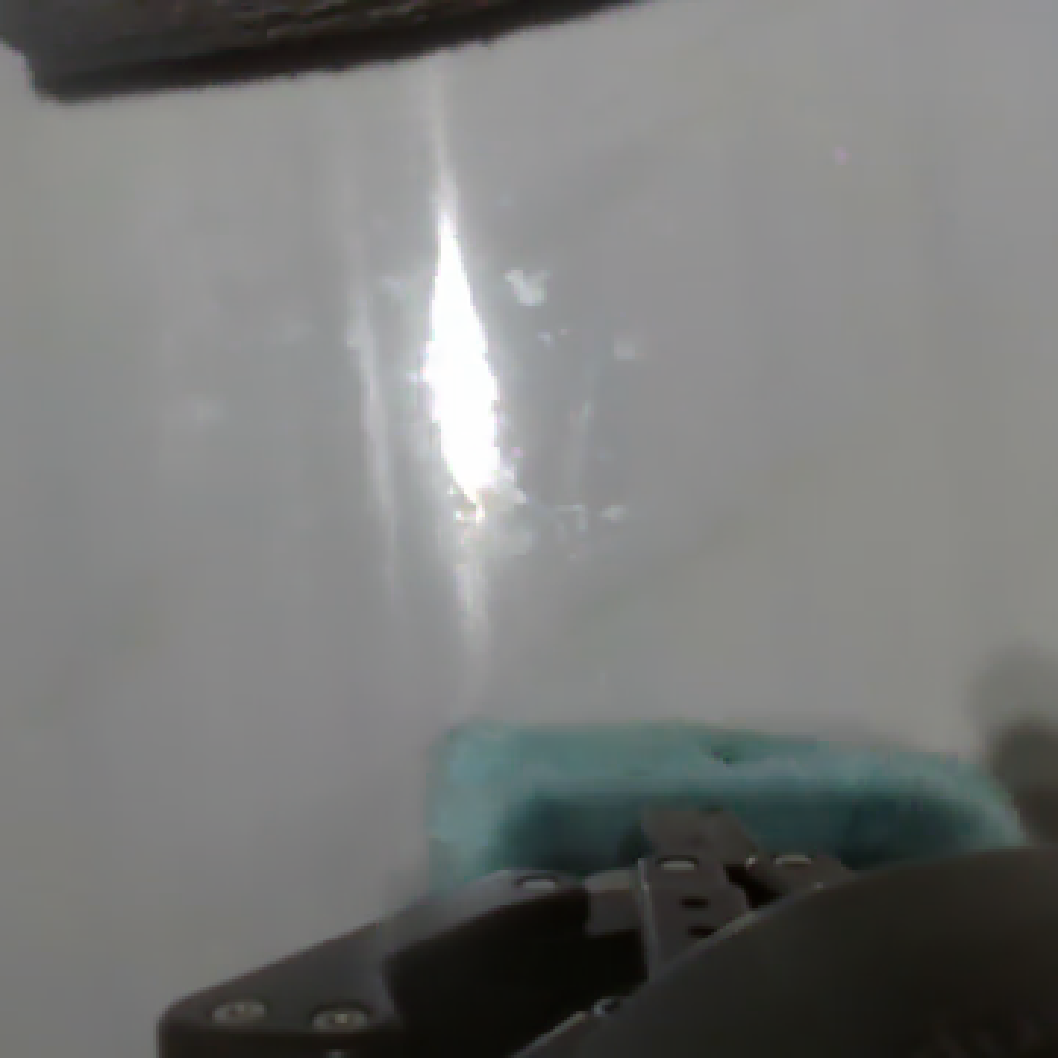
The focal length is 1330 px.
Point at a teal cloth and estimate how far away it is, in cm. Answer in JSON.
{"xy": [542, 792], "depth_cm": 28.9}
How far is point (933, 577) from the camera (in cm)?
33.0
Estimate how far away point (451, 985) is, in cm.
12.0
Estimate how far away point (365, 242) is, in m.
0.336
